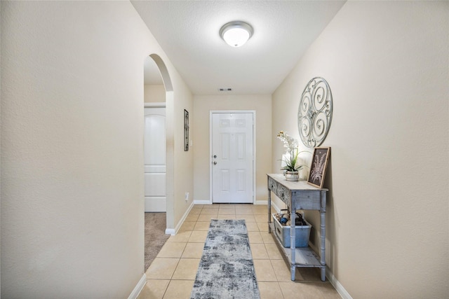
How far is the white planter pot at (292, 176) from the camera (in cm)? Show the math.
Endpoints: (284, 176), (299, 176)
Actual span ≈ 16.2 cm
Span in the image = 299 - 284 = 15 px
Focal length ≈ 180 px
Distance from the camera = focal length * actual span / span in the image = 180 * 16.2 / 15 = 194.4 cm
